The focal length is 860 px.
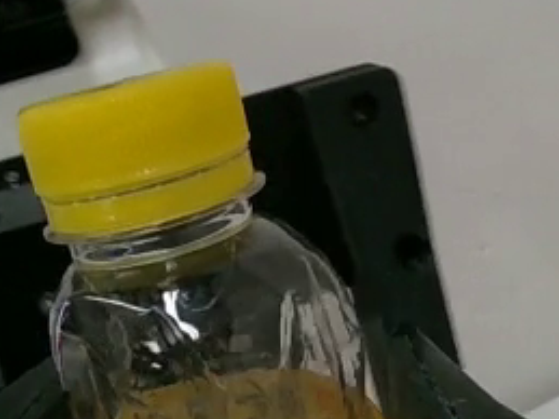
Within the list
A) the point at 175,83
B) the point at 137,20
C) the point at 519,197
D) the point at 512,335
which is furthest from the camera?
the point at 512,335

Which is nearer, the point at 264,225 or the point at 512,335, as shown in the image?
the point at 264,225

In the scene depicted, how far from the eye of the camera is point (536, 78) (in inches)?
26.64

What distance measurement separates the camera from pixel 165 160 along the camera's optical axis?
0.359 feet

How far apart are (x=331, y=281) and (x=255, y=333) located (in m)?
0.018

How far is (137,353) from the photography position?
0.368 feet

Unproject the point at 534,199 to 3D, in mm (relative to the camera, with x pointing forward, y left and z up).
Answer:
(721, -215, 8)

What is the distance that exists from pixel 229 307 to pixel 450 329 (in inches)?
2.99

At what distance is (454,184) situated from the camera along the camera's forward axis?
2.335 ft

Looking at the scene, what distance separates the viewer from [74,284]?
11.9 centimetres

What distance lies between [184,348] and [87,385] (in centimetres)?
1.5

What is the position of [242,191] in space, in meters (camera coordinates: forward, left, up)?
(0.118, 0.005, 0.002)

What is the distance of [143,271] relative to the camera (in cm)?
11.3

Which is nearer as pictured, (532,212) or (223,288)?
(223,288)

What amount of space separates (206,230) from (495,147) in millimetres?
617

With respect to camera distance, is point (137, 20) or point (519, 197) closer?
point (137, 20)

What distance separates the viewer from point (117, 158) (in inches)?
4.25

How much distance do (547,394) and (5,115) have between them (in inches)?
28.31

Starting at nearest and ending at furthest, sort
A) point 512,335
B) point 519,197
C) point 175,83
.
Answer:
point 175,83
point 519,197
point 512,335

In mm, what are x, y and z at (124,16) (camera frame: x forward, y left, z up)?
(199, 36, 45)

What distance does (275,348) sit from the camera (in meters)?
0.114

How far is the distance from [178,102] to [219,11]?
549 millimetres

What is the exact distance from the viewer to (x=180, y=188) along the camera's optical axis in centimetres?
11.1
